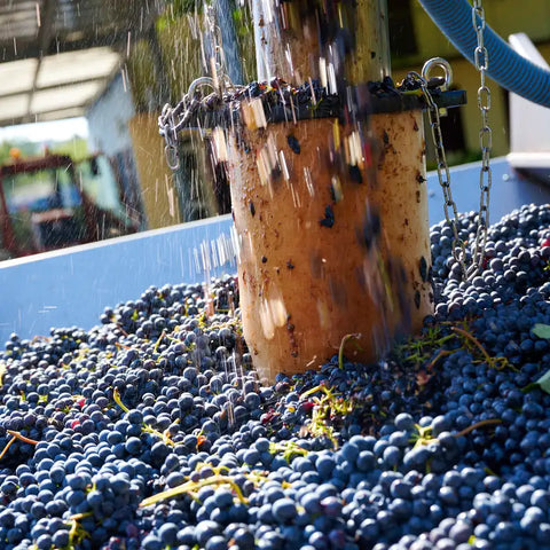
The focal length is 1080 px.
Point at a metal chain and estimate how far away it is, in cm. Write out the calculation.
Position in the image: (442, 158)
Edges: (429, 62), (463, 273)
Span in pixels = sqrt((463 - 429)^2 + (273 - 62)^2) = 214 px
Physical span: about 32.8 cm
Distance from the camera = focal length * physical span / span in pixels = 1080 * 32.8 / 214 = 165.5 cm
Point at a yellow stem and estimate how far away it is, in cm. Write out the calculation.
Position in the image: (477, 426)
Edges: (454, 434), (500, 419)
Span in pixels = sqrt((500 - 454)^2 + (434 - 419)^2) = 48 px
Physical span: about 5.3 cm
Distance from the camera = focal length * physical span / span in pixels = 1080 * 5.3 / 48 = 119.2 cm
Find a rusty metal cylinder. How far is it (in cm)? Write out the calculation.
Position in the image: (329, 238)
Edges: (313, 367), (343, 124)
Span in pixels = sqrt((343 - 313)^2 + (367 - 124)^2) = 245 px
Physical span: about 33.2 cm
Distance from the camera = focal length * physical span / span in pixels = 1080 * 33.2 / 245 = 146.4 cm
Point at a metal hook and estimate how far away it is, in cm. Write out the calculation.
Position in the image: (442, 67)
Edges: (425, 62), (452, 81)
Span in pixels = sqrt((452 - 425)^2 + (81 - 62)^2) = 33 px
Physical span: about 4.6 cm
Distance from the camera = focal length * physical span / span in pixels = 1080 * 4.6 / 33 = 150.5 cm
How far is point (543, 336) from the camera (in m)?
1.349
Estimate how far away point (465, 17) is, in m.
1.657
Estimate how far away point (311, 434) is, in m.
1.299
